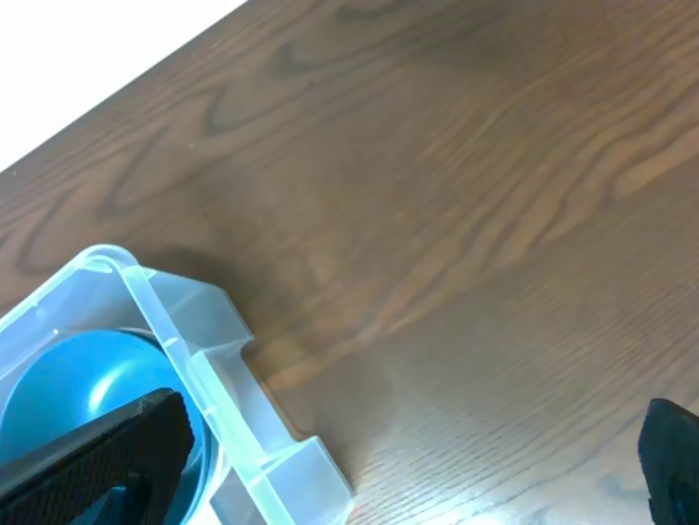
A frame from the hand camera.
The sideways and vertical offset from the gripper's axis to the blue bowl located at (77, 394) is 27.7 centimeters left and 19.2 centimeters down.
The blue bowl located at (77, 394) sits 41.1 centimeters from the gripper's fingertips.
